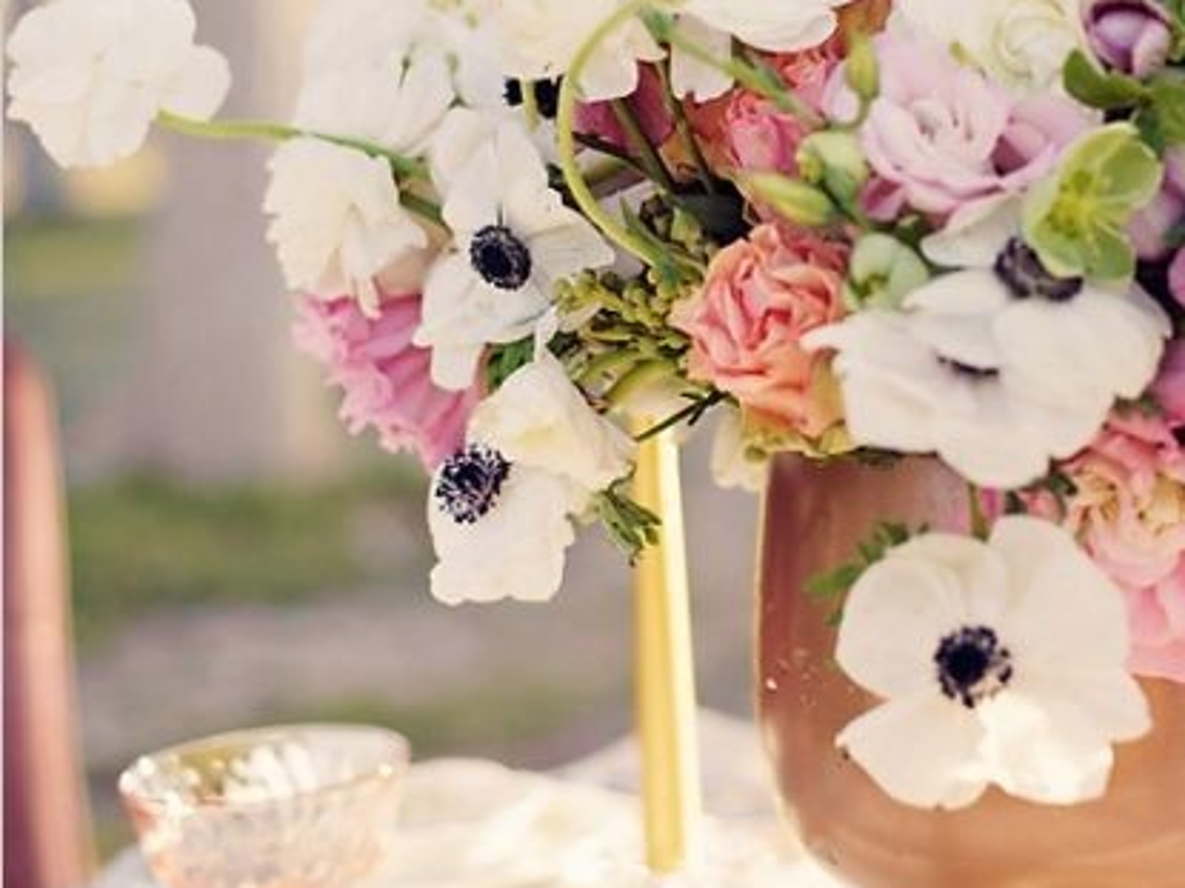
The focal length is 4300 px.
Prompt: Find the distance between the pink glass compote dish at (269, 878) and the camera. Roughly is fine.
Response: 129 cm

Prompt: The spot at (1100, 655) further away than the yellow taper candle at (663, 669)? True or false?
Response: False

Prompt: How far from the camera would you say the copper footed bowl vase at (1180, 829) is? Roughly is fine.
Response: 108 cm

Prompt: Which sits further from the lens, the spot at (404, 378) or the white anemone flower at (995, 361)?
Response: The spot at (404, 378)

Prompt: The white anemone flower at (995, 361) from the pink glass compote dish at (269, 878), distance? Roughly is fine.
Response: 41 cm

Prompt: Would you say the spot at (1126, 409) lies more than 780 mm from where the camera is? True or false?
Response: True

